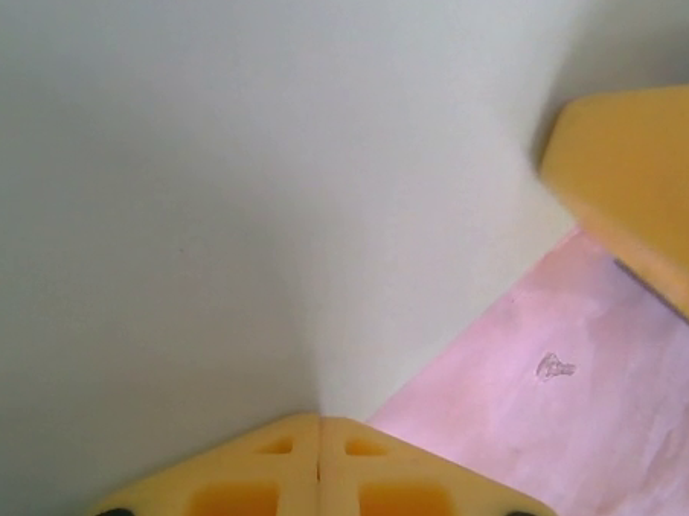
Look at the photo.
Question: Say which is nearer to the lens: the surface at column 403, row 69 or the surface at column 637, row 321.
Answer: Looking at the surface at column 403, row 69 and the surface at column 637, row 321, the camera sits closer to the surface at column 403, row 69.

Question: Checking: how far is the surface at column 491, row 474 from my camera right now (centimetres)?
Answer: From where the picture was taken, the surface at column 491, row 474 is about 13.0 cm away.

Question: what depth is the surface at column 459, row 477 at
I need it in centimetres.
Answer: The photo places the surface at column 459, row 477 at a depth of 7.4 cm.

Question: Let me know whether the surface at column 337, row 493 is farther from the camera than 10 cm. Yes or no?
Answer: no

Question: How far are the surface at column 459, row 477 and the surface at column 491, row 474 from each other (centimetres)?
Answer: The distance of the surface at column 459, row 477 from the surface at column 491, row 474 is about 6.1 cm.

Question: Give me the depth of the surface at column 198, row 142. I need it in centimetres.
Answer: Along the camera's viewing axis, the surface at column 198, row 142 is 7.0 cm out.

